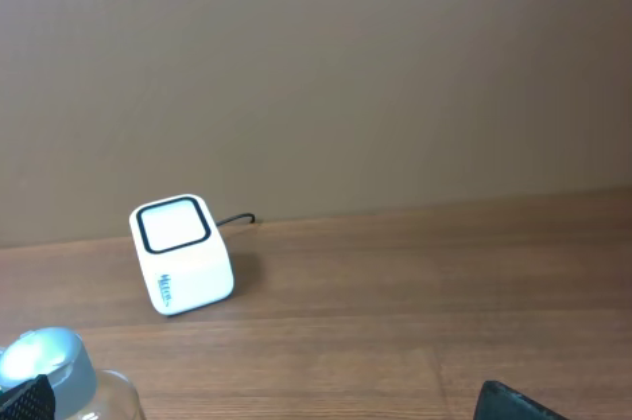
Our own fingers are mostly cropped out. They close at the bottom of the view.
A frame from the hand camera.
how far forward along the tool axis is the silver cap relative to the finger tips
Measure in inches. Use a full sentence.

Ignoring sideways offset, the silver cap is ahead of the fingertips along the approach axis by 2.2 inches.

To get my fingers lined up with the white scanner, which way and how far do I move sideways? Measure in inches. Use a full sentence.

The arm's lateral step to align the jaws with the white scanner is 3.4 inches to the left.

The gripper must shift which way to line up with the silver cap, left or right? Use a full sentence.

To center on the silver cap, the arm must translate left.

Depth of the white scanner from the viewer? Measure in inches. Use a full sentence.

The white scanner is at a depth of 17.8 inches.

